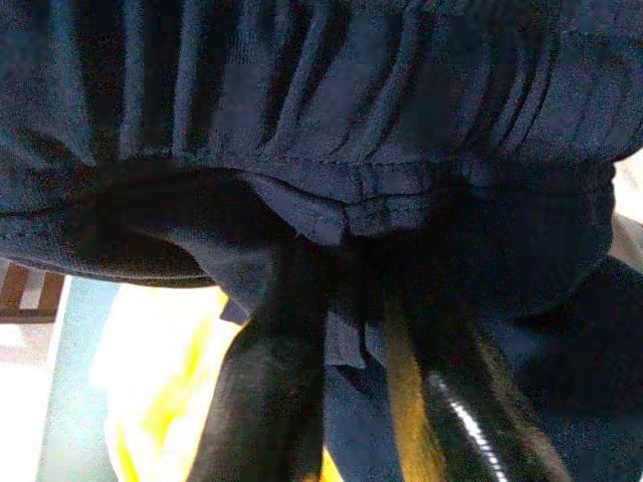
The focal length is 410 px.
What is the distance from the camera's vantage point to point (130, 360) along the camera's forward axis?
0.23 metres

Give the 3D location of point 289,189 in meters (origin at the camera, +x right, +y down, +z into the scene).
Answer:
(-0.006, -0.010, 0.078)

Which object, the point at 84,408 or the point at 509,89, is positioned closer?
the point at 509,89

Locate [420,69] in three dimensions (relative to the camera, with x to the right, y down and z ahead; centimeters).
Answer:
(1.5, -2.7, 6.3)

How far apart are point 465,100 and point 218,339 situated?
0.18m

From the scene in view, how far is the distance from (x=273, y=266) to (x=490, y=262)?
4.9 cm

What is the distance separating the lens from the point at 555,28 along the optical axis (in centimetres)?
7.1

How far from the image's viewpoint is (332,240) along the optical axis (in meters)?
0.08

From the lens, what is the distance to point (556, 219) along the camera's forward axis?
91 millimetres

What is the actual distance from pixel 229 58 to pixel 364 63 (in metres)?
0.02

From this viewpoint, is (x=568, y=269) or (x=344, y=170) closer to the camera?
(x=344, y=170)

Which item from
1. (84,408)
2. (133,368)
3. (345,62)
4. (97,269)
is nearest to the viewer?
(345,62)

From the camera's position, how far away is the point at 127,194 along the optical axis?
0.08m

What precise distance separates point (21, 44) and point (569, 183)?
0.328ft

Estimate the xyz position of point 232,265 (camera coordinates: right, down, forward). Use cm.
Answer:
(-2.0, 0.5, 9.2)

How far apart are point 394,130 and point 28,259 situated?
7.1 cm

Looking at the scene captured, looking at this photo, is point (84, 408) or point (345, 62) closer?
point (345, 62)

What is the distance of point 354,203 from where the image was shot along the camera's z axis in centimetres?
7.8

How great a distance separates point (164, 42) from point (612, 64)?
7.7 centimetres

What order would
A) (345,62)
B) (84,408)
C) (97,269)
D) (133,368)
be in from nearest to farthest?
1. (345,62)
2. (97,269)
3. (133,368)
4. (84,408)

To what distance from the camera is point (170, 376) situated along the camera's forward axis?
223 mm

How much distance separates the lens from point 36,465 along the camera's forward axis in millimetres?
287

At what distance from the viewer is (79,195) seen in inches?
2.73
